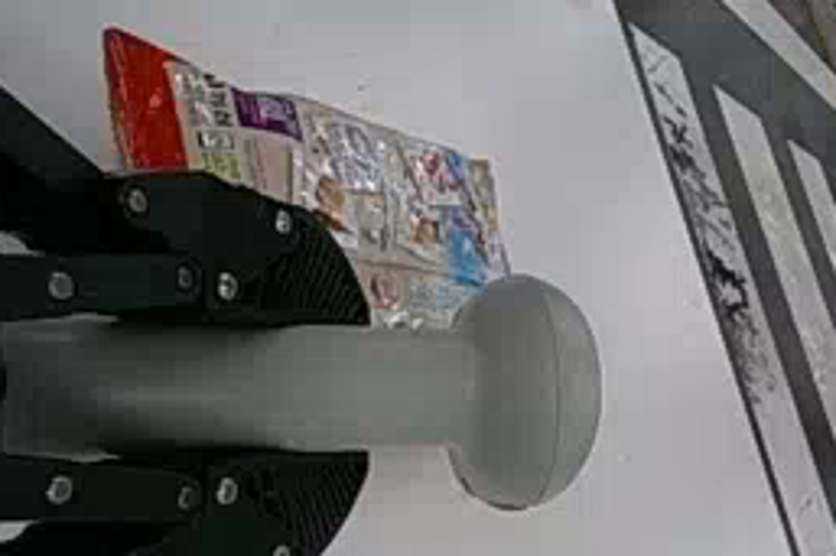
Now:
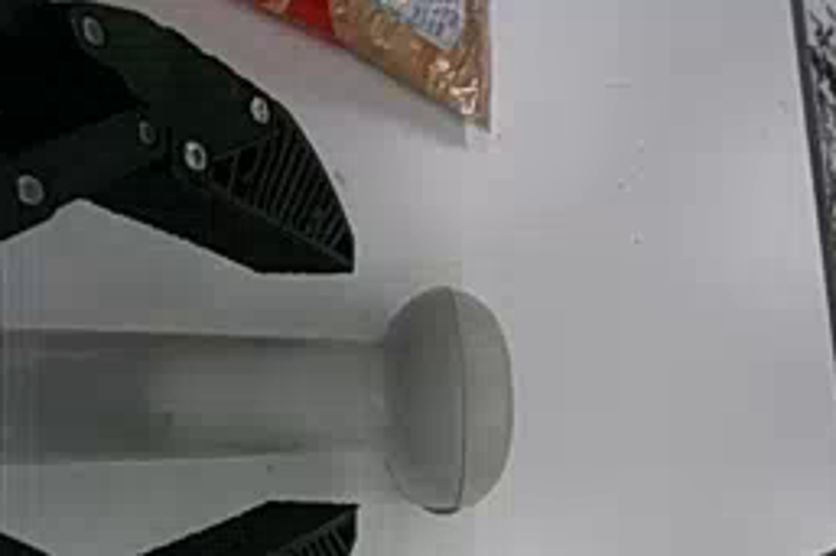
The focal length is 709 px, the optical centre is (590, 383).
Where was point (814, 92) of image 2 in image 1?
[682, 184]
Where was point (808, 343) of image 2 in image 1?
[751, 481]
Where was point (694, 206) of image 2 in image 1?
[658, 412]
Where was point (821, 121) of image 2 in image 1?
[692, 208]
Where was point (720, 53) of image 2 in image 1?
[650, 284]
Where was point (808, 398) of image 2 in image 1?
[760, 525]
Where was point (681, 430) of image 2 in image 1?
out of view
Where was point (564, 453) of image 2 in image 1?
out of view
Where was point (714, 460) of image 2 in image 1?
out of view
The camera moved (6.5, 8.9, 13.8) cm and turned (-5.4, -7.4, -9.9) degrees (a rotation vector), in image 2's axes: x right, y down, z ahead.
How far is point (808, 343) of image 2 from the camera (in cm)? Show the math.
Same point in image 1: (751, 481)
Lens distortion: small
Corrected for the turn = (751, 481) rotated by (5.4, 7.4, 9.9) degrees = (834, 451)
Parallax in y = 451 - 343 = 108 px
Pixels from centre = 451 - 383 = 68 px
Depth = (focal length * move down - pixels from centre * move ahead) / parallax = (709 * 8.9 - 68 * 13.8) / 108 = (6310.1 - 938.4) / 108 = 5371.7 / 108 = 49.7 cm
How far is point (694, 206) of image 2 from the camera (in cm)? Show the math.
Same point in image 1: (658, 412)
Lens distortion: small
Corrected for the turn = (658, 412) rotated by (5.4, 7.4, 9.9) degrees = (751, 365)
Parallax in y = 365 - 206 = 159 px
Pixels from centre = 365 - 383 = -18 px
Depth = (focal length * move down - pixels from centre * move ahead) / parallax = (709 * 8.9 - (-18) * 13.8) / 159 = (6310.1 - (-248.4)) / 159 = 6558.5 / 159 = 41.2 cm
